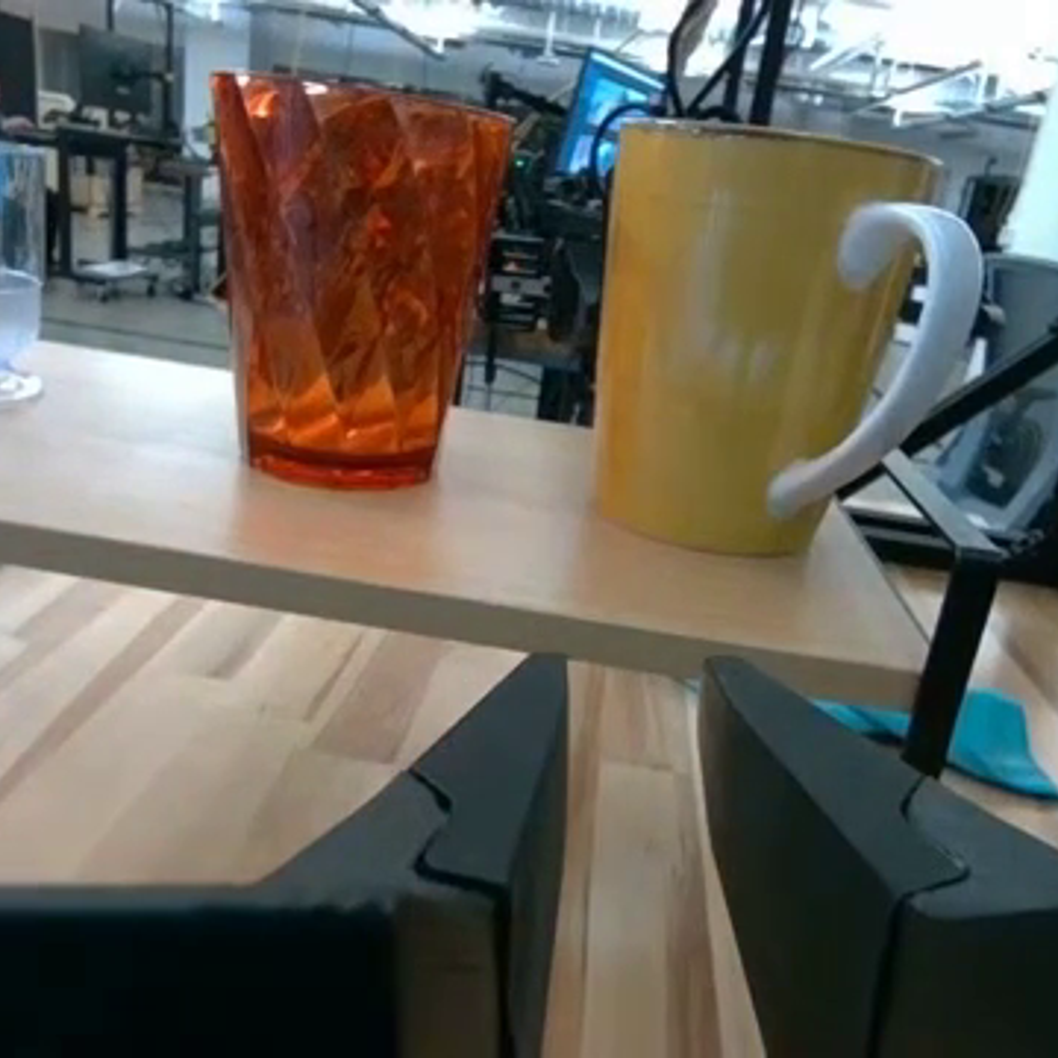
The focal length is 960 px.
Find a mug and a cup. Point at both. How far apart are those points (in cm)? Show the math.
Mug: at (768, 224), depth: about 24.7 cm
Cup: at (362, 166), depth: about 25.8 cm
Difference in the image plane: about 11.0 cm
Depth difference = 25.8 - 24.7 = 1.1 cm
Total distance = sqrt(difference in the image plane^2 + depth difference^2) = sqrt(11.0^2 + 1.1^2) = 11.1 cm
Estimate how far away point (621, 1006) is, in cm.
30.8
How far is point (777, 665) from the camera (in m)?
0.24
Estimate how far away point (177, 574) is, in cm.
24.4
